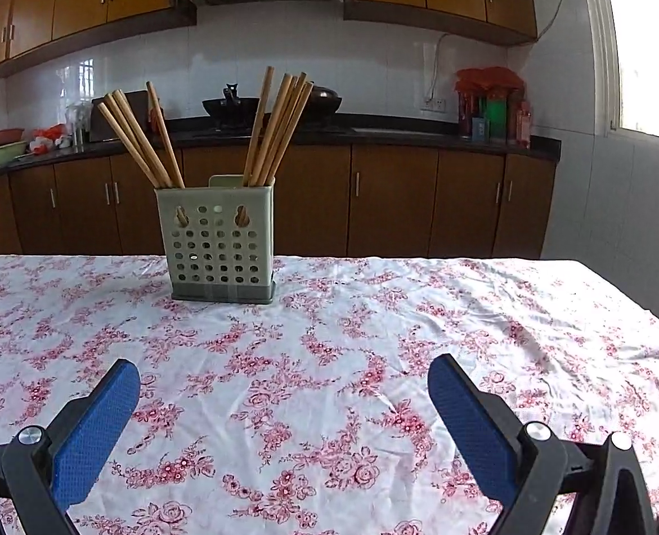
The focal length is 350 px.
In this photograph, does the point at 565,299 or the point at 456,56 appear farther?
the point at 456,56

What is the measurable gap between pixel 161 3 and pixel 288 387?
1892mm

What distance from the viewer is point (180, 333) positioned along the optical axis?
34.1cm

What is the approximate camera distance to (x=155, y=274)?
46.2cm

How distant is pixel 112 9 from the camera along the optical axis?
1183 millimetres

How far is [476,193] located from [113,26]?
7.040 feet

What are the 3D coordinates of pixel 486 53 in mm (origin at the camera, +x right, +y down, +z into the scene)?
(1086, -1381, 1804)

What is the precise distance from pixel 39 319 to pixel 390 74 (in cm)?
208.9

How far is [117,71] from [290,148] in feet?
4.507

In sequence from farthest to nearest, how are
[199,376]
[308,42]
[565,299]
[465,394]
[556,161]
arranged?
[308,42] > [556,161] > [565,299] > [199,376] > [465,394]

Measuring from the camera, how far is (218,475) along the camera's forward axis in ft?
0.644

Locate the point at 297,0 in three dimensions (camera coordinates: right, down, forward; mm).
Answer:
(-130, -1573, 1608)

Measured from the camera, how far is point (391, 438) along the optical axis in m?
0.238

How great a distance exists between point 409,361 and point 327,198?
1.287m

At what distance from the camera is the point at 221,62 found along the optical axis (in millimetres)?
1718

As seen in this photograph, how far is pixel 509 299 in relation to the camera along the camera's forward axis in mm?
454

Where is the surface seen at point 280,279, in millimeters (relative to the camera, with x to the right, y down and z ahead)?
(-66, 17, 469)

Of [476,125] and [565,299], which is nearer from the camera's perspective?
[565,299]

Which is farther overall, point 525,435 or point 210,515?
point 210,515

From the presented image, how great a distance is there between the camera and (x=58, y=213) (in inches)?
55.62

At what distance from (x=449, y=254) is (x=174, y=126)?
1715 millimetres

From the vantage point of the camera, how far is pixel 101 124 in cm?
168.5

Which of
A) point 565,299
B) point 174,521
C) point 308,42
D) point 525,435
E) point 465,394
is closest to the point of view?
point 525,435
